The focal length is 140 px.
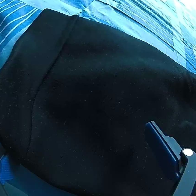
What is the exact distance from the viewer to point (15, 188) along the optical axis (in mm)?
87

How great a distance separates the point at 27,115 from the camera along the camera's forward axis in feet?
0.31

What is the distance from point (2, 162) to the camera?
0.212ft

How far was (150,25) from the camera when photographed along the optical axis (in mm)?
251

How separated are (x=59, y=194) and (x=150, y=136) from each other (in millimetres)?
91

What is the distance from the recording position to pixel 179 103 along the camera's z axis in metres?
0.17

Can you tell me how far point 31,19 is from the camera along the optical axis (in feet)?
0.49

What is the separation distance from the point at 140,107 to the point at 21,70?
11.4 centimetres

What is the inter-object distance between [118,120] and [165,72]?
9.0 cm

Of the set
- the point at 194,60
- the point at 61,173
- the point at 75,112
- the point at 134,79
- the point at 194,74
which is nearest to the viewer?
the point at 61,173

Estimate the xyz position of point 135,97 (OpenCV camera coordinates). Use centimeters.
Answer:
(3.7, 0.0, 13.5)

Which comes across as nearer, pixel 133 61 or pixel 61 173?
pixel 61 173

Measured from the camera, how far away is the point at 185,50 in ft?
0.91

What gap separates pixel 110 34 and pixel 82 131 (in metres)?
0.11

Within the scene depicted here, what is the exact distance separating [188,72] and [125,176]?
0.19 metres

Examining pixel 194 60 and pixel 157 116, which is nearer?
pixel 157 116

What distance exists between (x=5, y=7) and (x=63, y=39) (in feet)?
0.38

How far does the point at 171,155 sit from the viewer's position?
0.07 meters

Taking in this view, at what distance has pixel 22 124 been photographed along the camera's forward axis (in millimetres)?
89

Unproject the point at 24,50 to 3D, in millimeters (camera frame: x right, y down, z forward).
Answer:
(-65, -41, 106)

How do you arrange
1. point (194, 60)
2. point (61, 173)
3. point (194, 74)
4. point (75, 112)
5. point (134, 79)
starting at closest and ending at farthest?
point (61, 173) → point (75, 112) → point (134, 79) → point (194, 74) → point (194, 60)

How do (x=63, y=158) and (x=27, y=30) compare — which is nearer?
(x=63, y=158)

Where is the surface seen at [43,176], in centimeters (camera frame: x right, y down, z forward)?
(-3.8, 5.7, 8.4)
